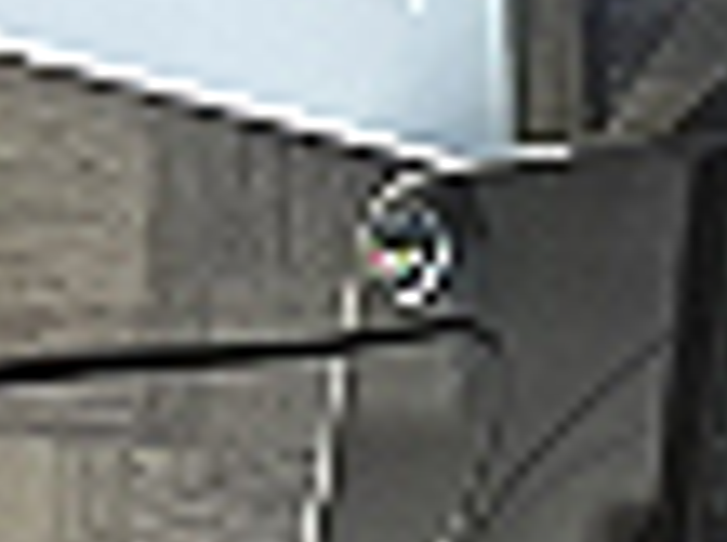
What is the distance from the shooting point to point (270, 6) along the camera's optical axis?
2.583 ft

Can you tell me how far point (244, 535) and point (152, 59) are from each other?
1.848 ft

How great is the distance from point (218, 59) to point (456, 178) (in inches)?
7.16

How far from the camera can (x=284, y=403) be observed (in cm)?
112.1

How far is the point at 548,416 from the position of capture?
60.7 cm

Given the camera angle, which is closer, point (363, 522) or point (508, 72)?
point (363, 522)

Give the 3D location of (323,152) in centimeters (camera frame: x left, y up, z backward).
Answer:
(3.5, 11.4, -111.2)

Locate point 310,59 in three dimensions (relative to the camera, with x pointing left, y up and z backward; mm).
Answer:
(35, 147, -805)

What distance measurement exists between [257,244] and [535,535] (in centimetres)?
62.4

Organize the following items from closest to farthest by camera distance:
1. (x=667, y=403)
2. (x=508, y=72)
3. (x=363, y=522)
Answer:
(x=667, y=403) → (x=363, y=522) → (x=508, y=72)

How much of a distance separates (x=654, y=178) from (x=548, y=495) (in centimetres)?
17.3

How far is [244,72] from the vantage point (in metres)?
0.77

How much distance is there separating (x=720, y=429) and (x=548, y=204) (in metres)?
0.16

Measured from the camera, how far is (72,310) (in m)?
1.37

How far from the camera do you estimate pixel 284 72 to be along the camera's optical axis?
0.79 meters

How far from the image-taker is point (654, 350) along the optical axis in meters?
0.57

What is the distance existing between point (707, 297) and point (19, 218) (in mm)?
1075

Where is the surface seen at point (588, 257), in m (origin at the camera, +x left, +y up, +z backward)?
(-0.121, 0.007, -0.613)

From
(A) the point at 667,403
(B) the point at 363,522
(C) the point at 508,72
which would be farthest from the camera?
(C) the point at 508,72

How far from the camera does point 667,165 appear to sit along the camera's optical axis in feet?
1.94

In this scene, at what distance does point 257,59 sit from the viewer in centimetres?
77.5

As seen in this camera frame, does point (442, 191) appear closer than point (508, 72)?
Yes
